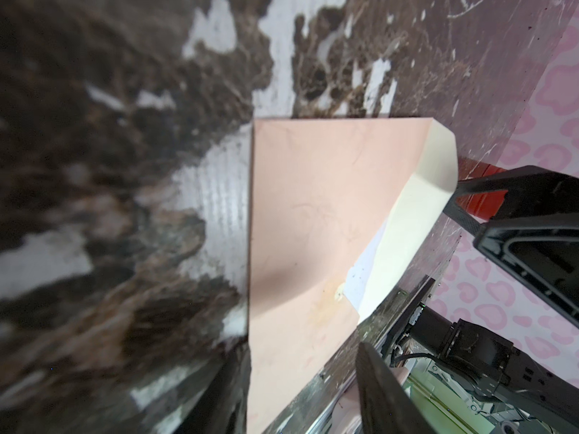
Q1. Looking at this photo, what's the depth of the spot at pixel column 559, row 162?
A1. Estimated at 18.6 in.

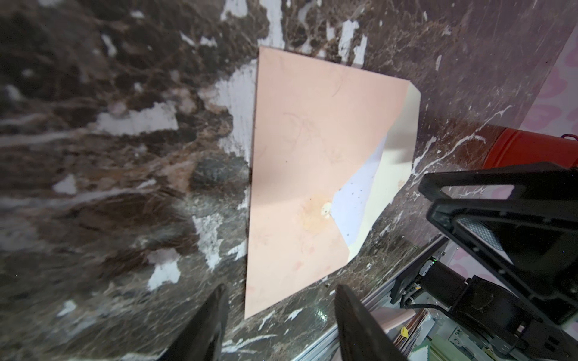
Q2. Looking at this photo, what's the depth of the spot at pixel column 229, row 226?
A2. Estimated at 4.4 in.

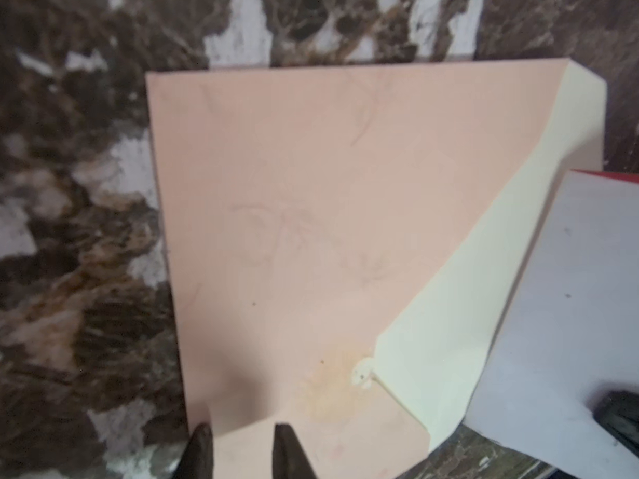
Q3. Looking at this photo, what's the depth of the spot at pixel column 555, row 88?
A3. Estimated at 4.7 in.

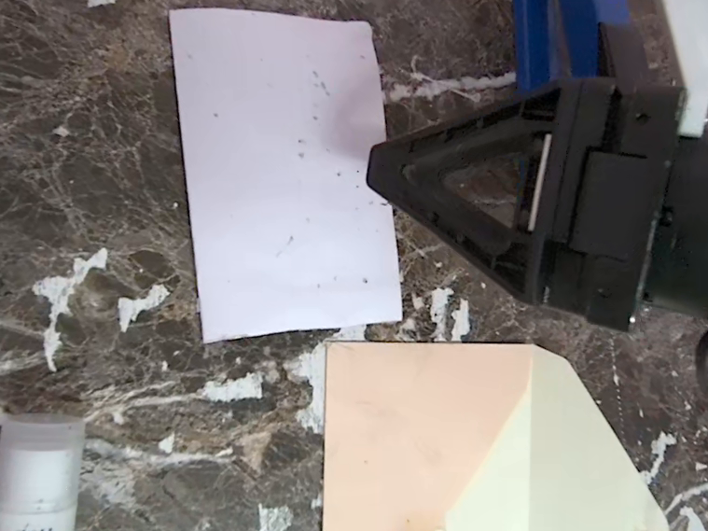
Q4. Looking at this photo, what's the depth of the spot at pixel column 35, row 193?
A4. Estimated at 8.8 in.

